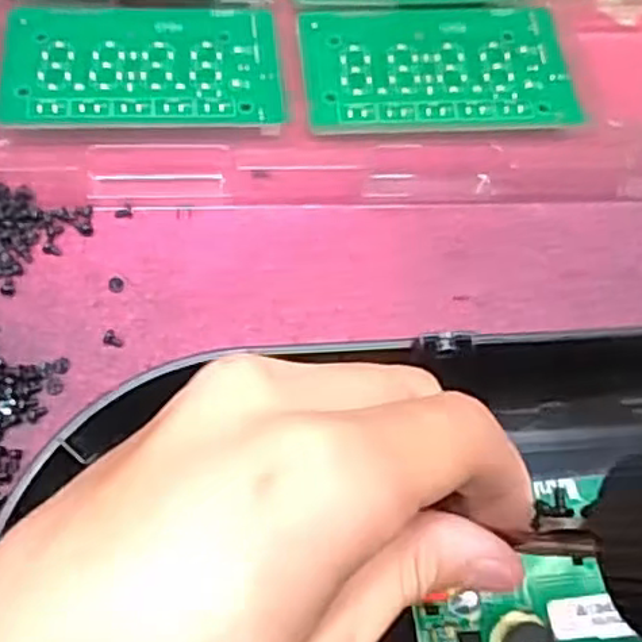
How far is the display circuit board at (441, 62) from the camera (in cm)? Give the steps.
Edge pixels: (301, 73), (567, 67)
Real span ≈ 10.7 cm
Apparent span = √((567 − 301)² + (73 − 67)²) = 266 px
Focal length ≈ 780 px
Depth = focal length × real span ÷ apparent span = 780 × 10.7 ÷ 266 = 31.4 cm
